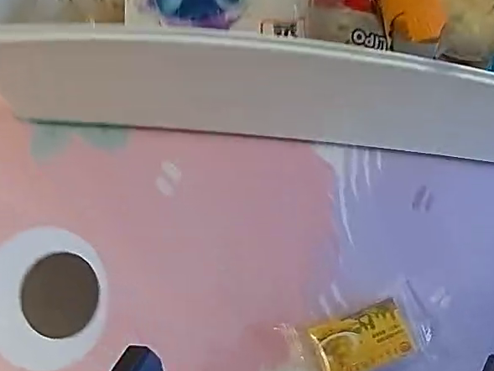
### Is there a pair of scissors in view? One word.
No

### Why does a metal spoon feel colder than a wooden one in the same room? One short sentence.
Metal conducts heat away from your hand faster than wood does.

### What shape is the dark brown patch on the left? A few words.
Round, roughly a circle

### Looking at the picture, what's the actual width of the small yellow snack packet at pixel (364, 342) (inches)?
1.0 in.

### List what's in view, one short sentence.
A white bin holding colorful packages, a small yellow wrapped packet, a pink and purple printed surface, and dark tips at the bottom edge.

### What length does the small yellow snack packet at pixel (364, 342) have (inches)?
1.8 in.

